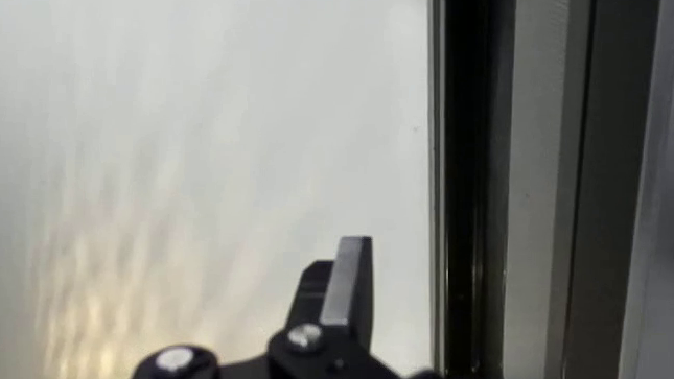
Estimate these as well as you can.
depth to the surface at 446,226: 38.1 centimetres.
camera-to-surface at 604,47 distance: 15.4 centimetres.
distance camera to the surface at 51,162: 40.5 centimetres.
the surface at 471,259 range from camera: 38.4 centimetres.
